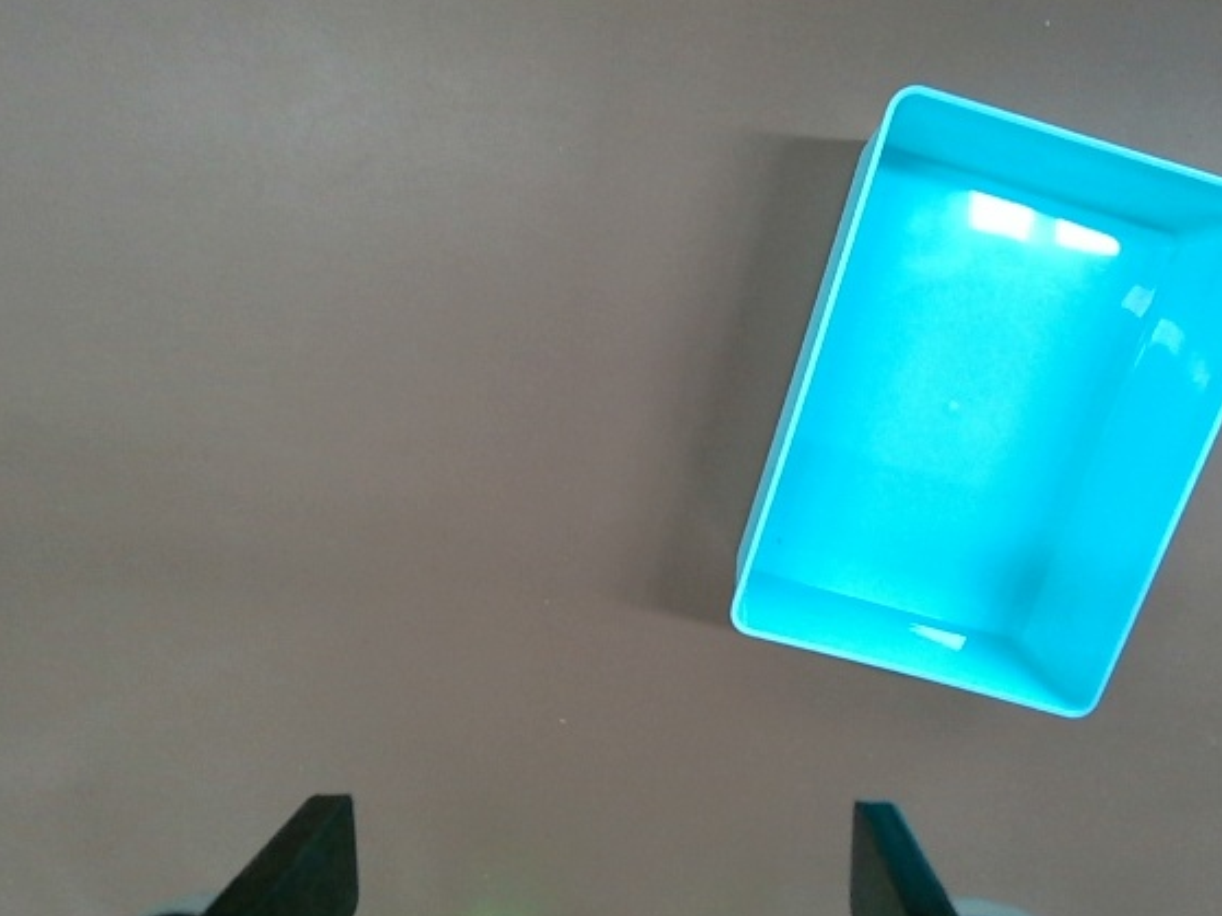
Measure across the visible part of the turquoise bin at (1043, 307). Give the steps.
Real span ≈ 32.0 cm
Opposite edges: (933, 679), (1099, 142)
Apparent span = √((1099 − 933)² + (679 − 142)²) = 562 px
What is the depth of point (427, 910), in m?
0.686
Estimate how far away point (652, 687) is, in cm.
63.5
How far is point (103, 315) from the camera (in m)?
0.571
